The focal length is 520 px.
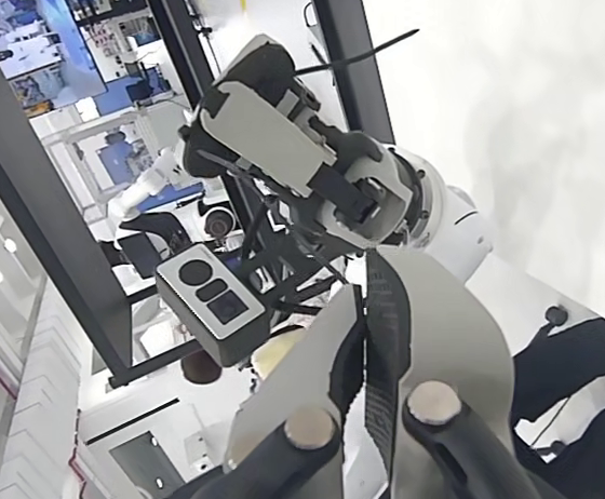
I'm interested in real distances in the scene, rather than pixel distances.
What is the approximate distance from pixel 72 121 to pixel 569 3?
160.01 inches

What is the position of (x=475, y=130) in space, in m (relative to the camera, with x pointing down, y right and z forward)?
(-0.100, 0.145, 0.437)

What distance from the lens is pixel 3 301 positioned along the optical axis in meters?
4.931

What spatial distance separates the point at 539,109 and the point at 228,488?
34.6cm

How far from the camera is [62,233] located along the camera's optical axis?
2.791ft

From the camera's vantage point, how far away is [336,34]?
1.054m

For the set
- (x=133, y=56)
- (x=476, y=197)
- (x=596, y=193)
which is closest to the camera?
(x=596, y=193)

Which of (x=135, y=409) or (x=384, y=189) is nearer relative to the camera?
(x=384, y=189)

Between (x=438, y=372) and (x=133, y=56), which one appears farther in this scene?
(x=133, y=56)

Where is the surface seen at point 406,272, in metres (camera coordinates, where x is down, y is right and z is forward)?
(0.006, 0.020, 0.105)

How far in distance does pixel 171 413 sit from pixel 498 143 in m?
4.816

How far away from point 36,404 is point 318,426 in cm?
475.8

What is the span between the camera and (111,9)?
315.3 cm

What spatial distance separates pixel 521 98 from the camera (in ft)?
1.183

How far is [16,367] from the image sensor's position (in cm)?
456.4

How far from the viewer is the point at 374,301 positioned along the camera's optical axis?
0.352ft

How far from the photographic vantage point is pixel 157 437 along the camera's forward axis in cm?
479.5

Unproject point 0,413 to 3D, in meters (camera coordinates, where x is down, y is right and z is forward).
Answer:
(1.313, -2.386, 4.381)

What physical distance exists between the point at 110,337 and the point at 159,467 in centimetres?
449.7

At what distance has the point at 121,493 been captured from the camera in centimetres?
476.5

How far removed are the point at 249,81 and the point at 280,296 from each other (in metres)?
0.145

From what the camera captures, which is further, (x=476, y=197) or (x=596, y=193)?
(x=476, y=197)

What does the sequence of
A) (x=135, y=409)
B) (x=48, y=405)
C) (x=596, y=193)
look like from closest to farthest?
(x=596, y=193), (x=48, y=405), (x=135, y=409)
